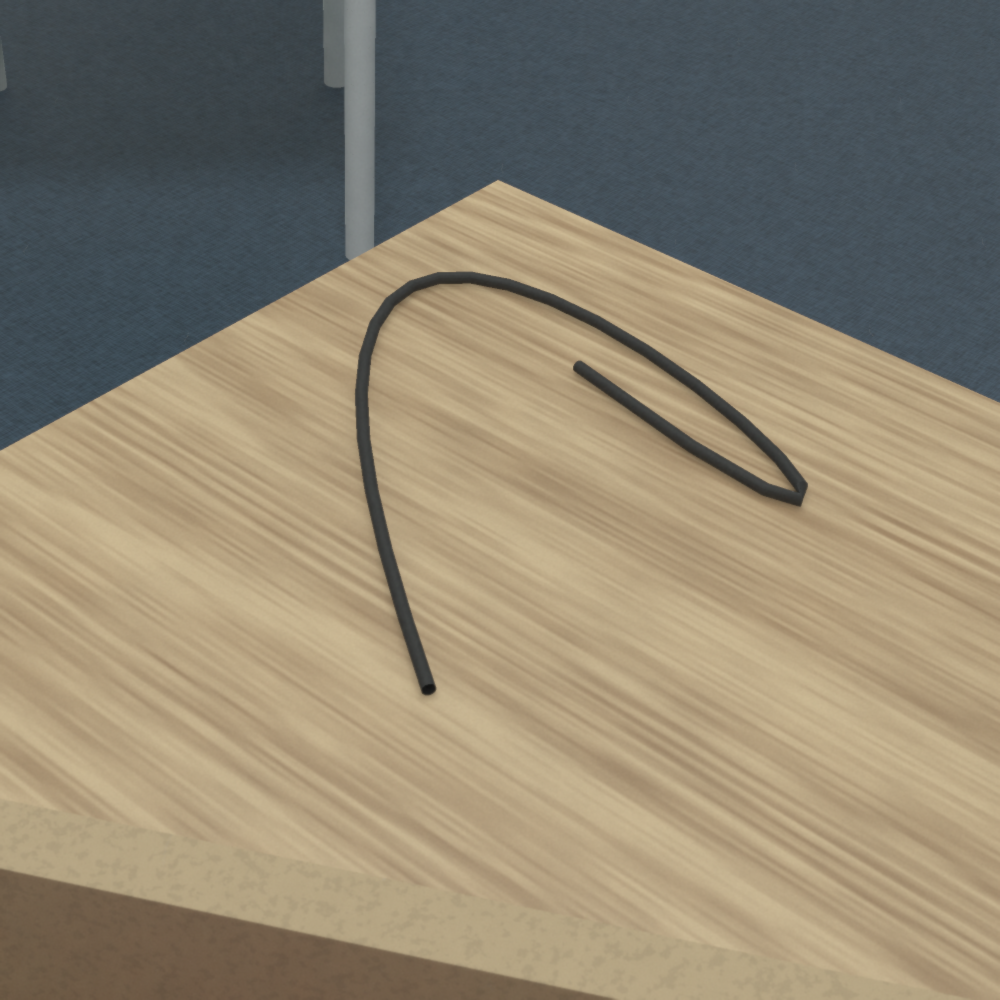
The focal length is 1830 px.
Question: Please report the distance between the lens and the spot at pixel (673,892).
Answer: ~0.359 metres

Question: Please report the distance between the lens and the spot at pixel (158,114).
Answer: ~2.003 metres

Question: Please report the distance between the lens and the spot at pixel (231,940).
Answer: ~0.260 metres

Question: Please report the distance between the lens and the spot at pixel (422,444).
Answer: ~0.470 metres

Question: Please report the distance between the lens and the spot at pixel (186,983).
Answer: ~0.269 metres

Question: Please report the distance between the lens and the spot at pixel (489,655).
Answer: ~0.410 metres

